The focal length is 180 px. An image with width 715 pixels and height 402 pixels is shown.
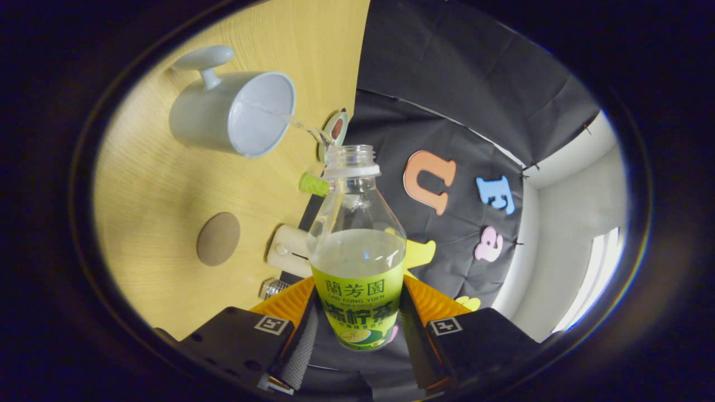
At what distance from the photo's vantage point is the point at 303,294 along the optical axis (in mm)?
109

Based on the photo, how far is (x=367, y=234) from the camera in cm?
9.9

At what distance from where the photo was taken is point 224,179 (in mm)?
203

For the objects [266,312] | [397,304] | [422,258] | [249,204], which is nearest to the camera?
[266,312]

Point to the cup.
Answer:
[234, 114]

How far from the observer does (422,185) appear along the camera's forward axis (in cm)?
81.2

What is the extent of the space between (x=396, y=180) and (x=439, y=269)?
546 mm

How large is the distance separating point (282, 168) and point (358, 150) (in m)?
0.355

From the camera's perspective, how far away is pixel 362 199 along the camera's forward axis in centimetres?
10.6

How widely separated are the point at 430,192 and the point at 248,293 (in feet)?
2.815

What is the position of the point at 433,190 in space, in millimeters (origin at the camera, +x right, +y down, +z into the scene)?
(340, -78, 821)

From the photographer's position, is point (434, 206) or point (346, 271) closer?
point (346, 271)

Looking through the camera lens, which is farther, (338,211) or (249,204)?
(249,204)

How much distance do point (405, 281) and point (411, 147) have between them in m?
0.816

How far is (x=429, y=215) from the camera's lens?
0.806 metres

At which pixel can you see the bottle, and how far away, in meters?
(357,245), 0.097 meters

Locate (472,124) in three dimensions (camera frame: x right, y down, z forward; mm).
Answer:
(672, -563, 834)

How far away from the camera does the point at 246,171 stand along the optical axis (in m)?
0.255

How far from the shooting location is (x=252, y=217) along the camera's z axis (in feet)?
1.060
